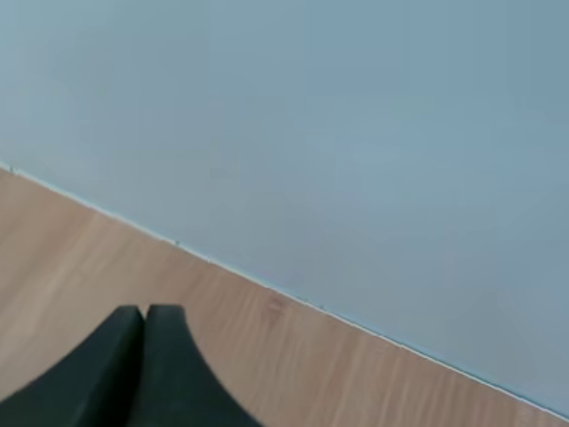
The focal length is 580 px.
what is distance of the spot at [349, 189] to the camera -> Maybe 25.3 centimeters.
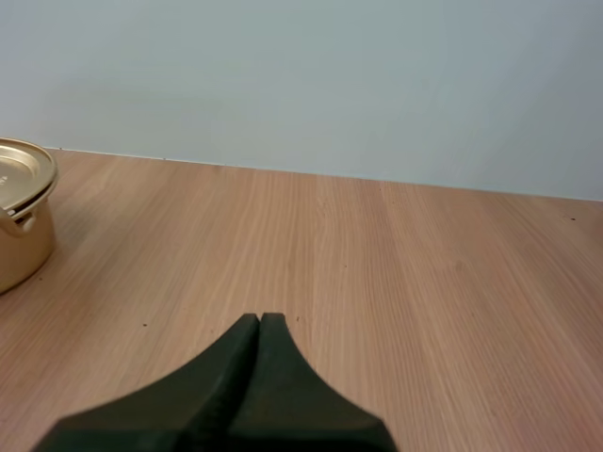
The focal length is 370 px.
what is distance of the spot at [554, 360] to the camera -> Maybe 27.2 centimeters.
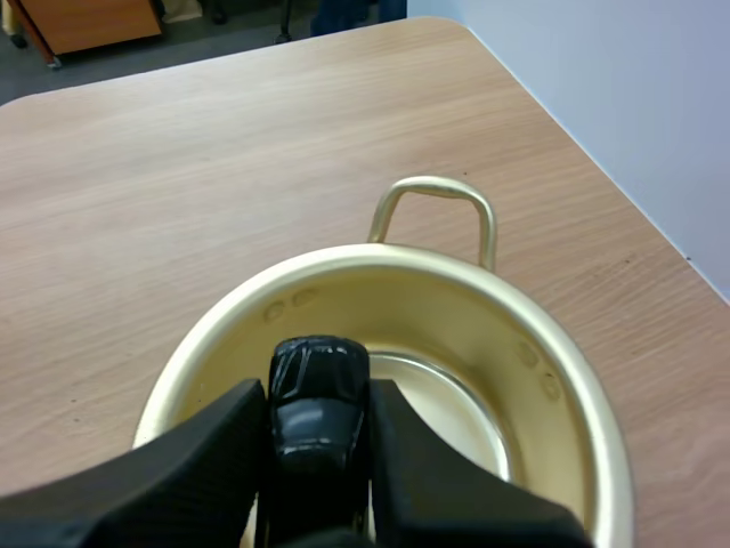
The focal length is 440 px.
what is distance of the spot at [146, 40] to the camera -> Maybe 172.0 centimeters.
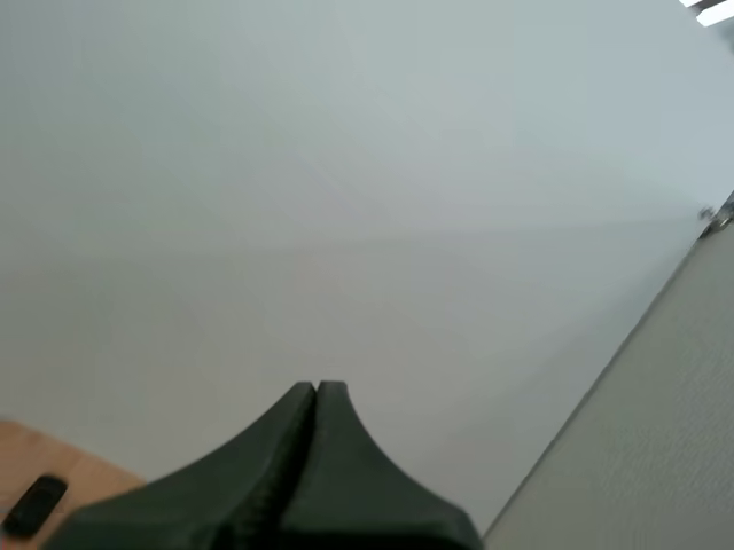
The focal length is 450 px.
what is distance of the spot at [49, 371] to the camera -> Maybe 45.5 centimeters.
